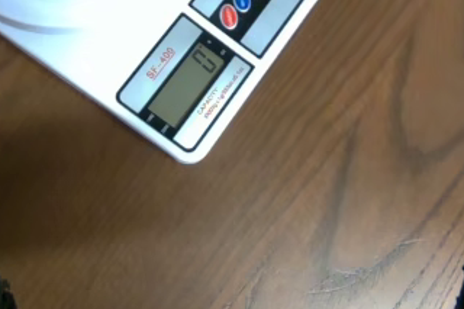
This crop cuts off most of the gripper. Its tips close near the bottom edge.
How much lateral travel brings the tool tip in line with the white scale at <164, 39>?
4.3 centimeters left
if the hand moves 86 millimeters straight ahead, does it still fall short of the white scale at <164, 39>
yes
